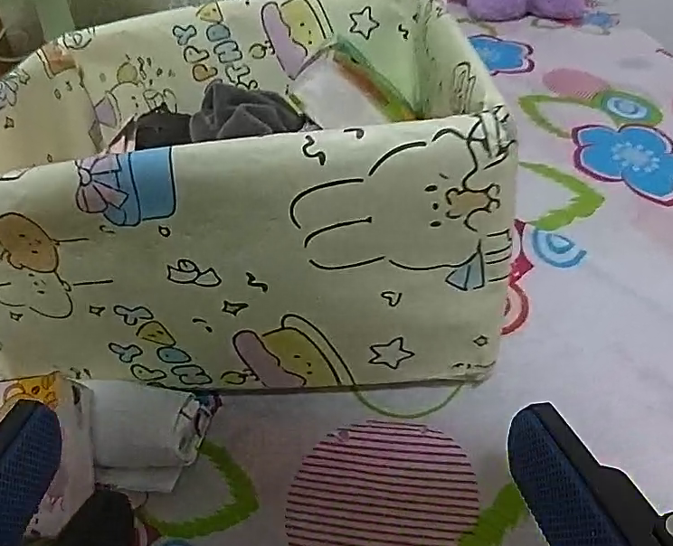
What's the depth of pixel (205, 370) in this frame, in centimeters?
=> 17.9 cm.
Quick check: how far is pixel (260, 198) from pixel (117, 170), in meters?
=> 0.036 m.
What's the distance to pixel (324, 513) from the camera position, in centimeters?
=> 15.8 cm.
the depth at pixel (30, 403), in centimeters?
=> 9.8 cm.
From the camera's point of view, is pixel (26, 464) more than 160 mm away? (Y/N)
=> N.
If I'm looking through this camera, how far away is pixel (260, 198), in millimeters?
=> 131 mm.
